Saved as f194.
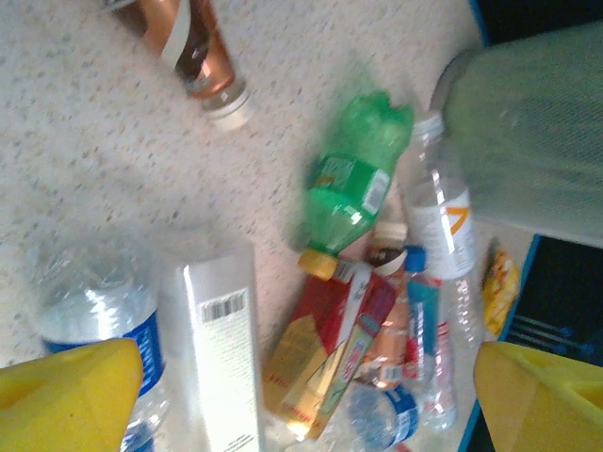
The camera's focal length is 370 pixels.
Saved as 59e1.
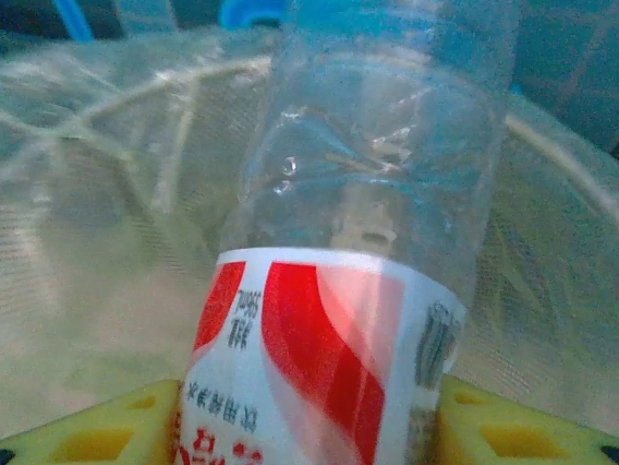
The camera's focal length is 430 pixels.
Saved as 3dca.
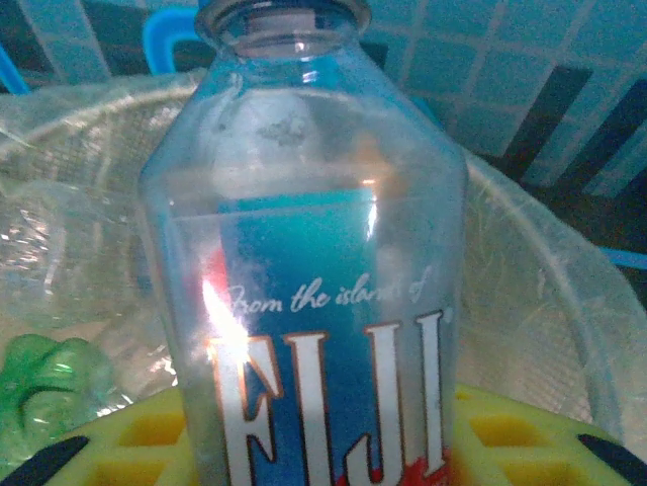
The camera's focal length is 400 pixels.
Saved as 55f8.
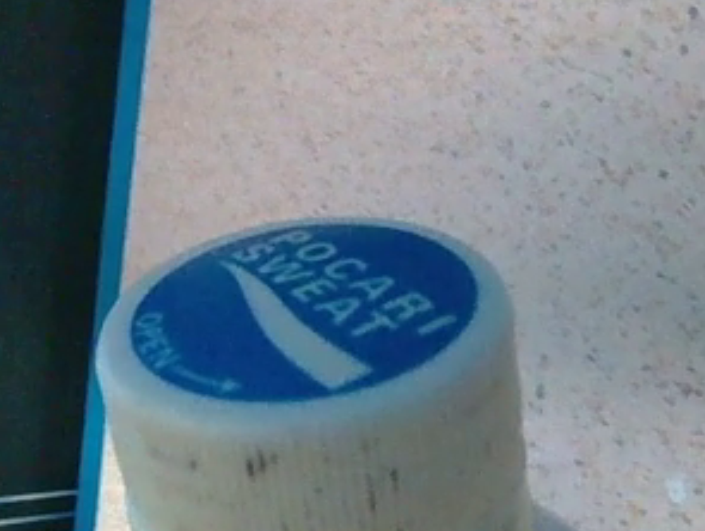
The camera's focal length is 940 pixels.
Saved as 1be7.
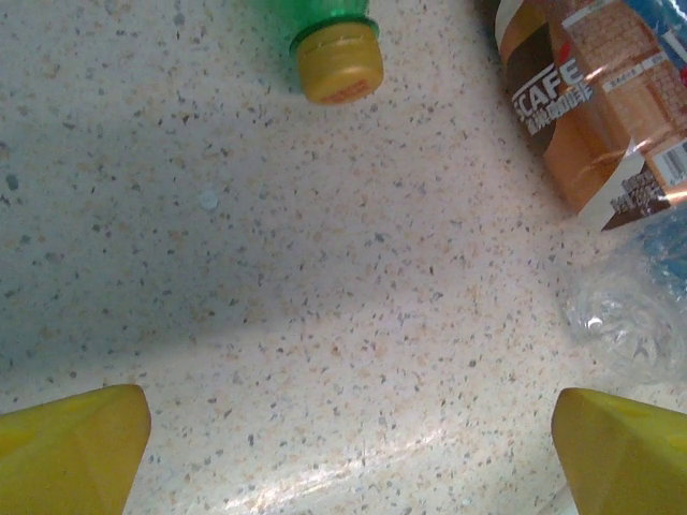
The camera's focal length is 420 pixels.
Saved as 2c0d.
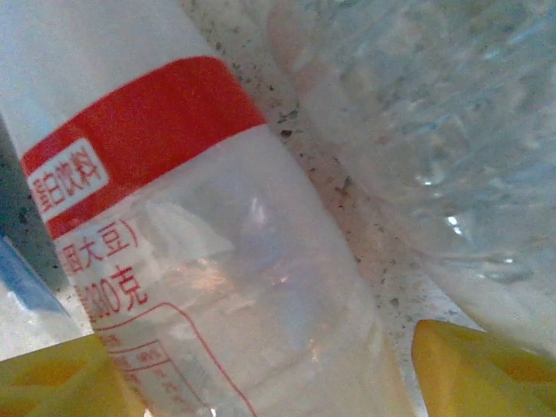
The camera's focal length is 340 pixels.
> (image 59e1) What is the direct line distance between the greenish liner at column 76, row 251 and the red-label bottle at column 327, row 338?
It comes to 164mm.
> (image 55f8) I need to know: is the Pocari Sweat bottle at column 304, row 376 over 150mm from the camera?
no
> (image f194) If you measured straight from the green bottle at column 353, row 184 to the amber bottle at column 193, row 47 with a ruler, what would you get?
Just about 145mm.
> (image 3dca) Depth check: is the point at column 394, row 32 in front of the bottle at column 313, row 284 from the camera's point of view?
no
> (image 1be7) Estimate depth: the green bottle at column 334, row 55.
Its depth is about 137mm.
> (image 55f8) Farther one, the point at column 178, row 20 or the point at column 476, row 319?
The point at column 178, row 20 is the farther one.
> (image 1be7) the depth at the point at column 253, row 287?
That's 164mm.
